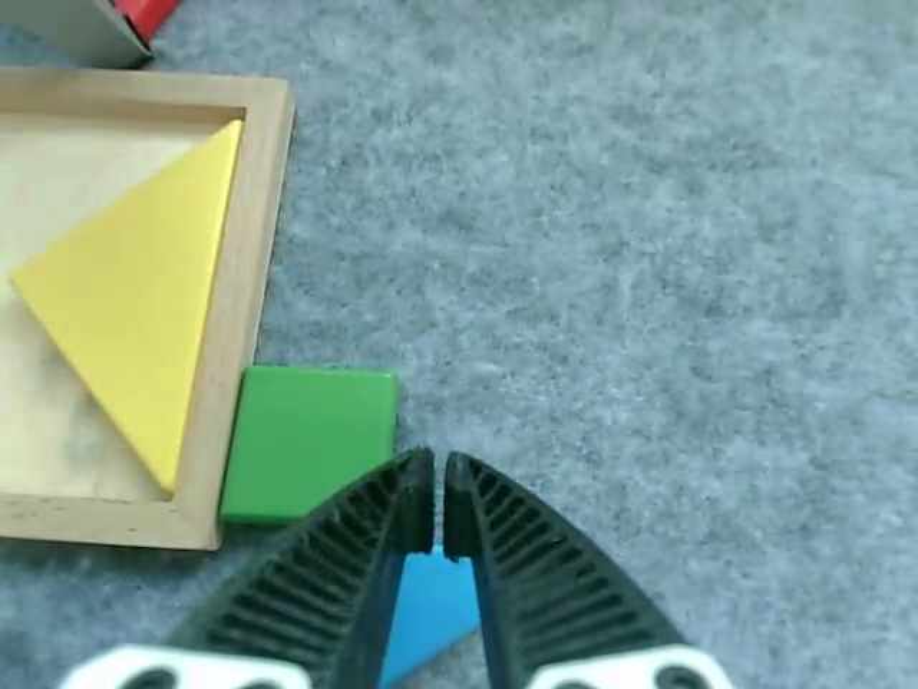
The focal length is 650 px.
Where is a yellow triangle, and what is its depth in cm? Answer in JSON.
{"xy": [129, 303], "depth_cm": 15.3}
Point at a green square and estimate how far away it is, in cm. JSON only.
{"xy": [309, 437], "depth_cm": 14.5}
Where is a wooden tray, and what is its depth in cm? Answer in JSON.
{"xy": [267, 187], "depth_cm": 16.7}
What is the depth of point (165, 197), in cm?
16.2
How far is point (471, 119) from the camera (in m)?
0.180
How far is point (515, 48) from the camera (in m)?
0.187
